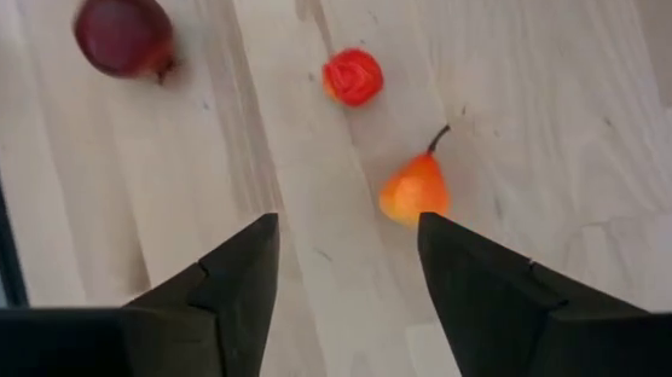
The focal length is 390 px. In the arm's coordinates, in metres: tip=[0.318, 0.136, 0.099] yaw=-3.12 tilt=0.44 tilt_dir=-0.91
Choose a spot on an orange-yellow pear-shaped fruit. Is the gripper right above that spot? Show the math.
Orange-yellow pear-shaped fruit: pixel (413, 195)
Spot straight below the gripper: (378, 198)
Error right in the picture: about 0.017 m
Error up in the picture: about 0.002 m
Picture right, in the arm's axes = (cos(yaw), sin(yaw)) = (cos(-3.12), sin(-3.12)) = (-1.000, -0.022)
Picture up, in the arm's axes = (-sin(yaw), cos(yaw)) = (0.022, -1.000)
Move = error right * picture right + error up * picture up = 0.017 * (-1.000, -0.022) + 0.002 * (0.022, -1.000) = (-0.017, -0.002) m
Target = tip + move = (0.318, 0.136) + (-0.017, -0.002) = (0.301, 0.134) m
Distance to move = sqrt((-0.017)^2 + (-0.002)^2) = 0.017 m
Lined up (within 0.02 m)? 0.017 < 0.02, so yes
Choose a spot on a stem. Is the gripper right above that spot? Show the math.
Stem: pixel (446, 128)
Spot straight below the gripper: (378, 198)
Error right in the picture: about 0.033 m
Error up in the picture: about 0.034 m
Picture right, in the arm's axes = (cos(yaw), sin(yaw)) = (cos(-3.12), sin(-3.12)) = (-1.000, -0.022)
Picture up, in the arm's axes = (-sin(yaw), cos(yaw)) = (0.022, -1.000)
Move = error right * picture right + error up * picture up = 0.033 * (-1.000, -0.022) + 0.034 * (0.022, -1.000) = (-0.032, -0.035) m
Target = tip + move = (0.318, 0.136) + (-0.032, -0.035) = (0.286, 0.101) m
Distance to move = sqrt((-0.032)^2 + (-0.035)^2) = 0.047 m
Lined up (within 0.02 m)? 0.047 >= 0.02, so no
